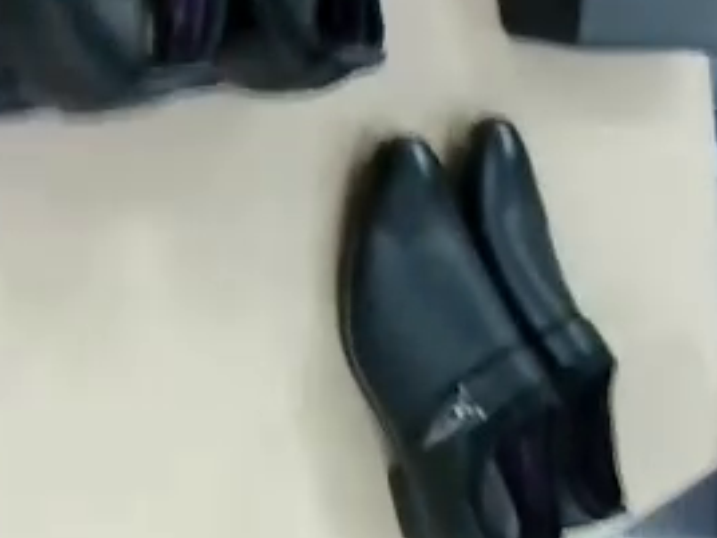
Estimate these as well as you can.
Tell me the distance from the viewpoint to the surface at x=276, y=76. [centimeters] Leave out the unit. 37.3
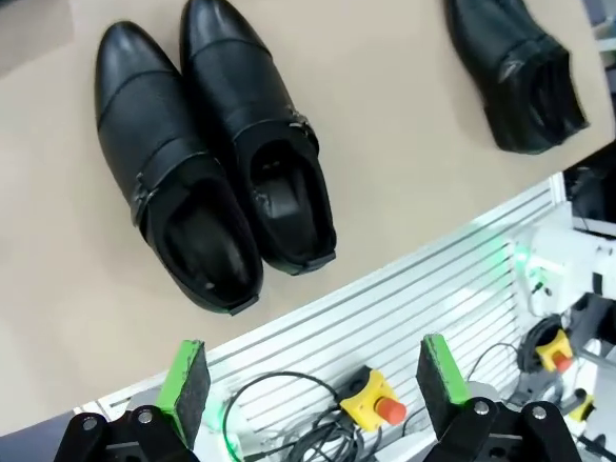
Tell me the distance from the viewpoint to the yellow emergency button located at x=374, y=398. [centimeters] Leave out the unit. 54.6
